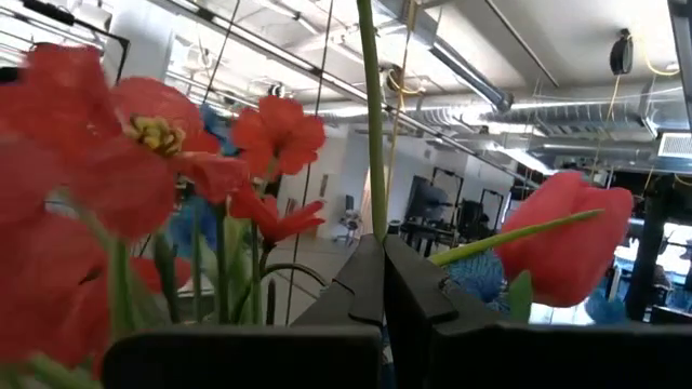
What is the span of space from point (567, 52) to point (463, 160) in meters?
1.94

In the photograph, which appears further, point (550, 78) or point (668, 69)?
point (550, 78)

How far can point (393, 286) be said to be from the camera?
86mm

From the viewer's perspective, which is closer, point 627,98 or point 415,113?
point 627,98

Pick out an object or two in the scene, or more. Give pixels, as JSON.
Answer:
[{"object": "thin green stem", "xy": [372, 119]}]

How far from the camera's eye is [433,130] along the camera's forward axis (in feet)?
17.01

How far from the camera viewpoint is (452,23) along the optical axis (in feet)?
11.66

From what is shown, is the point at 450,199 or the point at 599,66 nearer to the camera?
the point at 599,66

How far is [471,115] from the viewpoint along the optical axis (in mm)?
4879

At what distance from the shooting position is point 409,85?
5.00m

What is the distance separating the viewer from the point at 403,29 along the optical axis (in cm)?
334.5

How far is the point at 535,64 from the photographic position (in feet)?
12.62

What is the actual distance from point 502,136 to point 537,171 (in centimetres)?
69.3

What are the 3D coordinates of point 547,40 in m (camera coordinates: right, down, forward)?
(1.965, -1.560, 3.428)

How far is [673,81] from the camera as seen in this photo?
3374mm

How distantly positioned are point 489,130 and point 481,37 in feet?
5.51

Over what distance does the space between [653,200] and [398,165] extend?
4119 mm

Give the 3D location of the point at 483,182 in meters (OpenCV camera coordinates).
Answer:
(1.966, -0.236, 5.094)
